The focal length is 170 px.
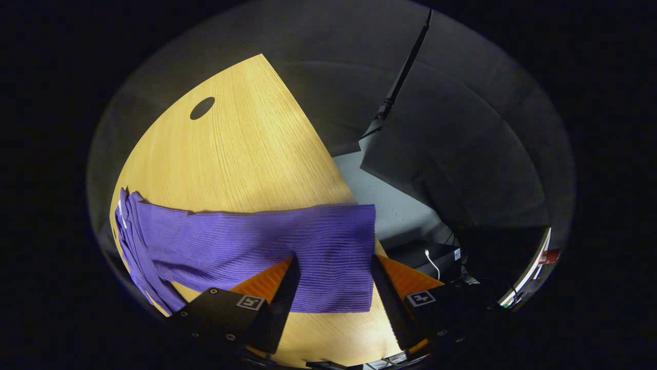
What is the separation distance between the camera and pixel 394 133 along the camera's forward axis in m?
0.64

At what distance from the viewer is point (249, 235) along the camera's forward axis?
13.8 cm

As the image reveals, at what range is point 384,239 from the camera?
2.840ft

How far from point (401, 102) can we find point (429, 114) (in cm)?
11.9

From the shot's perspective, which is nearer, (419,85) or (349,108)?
(419,85)

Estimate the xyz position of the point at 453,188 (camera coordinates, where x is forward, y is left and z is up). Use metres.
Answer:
(0.552, -0.525, 0.007)

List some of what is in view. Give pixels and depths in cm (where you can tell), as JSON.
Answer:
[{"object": "white cable", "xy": [438, 271]}, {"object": "table", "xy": [242, 149], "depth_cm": 15.2}]

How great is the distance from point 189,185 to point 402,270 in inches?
9.50

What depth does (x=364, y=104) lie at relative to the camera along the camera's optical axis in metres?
0.49

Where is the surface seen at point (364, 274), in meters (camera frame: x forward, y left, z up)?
(0.127, -0.031, -0.085)

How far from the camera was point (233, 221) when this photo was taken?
0.462 ft

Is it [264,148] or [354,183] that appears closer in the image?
[264,148]

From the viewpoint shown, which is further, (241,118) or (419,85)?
(419,85)

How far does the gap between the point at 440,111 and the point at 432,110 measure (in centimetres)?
2.9

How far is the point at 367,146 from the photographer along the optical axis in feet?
3.38

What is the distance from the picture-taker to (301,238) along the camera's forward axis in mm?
135

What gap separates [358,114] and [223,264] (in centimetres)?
63.8

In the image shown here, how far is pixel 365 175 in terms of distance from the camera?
99.9cm
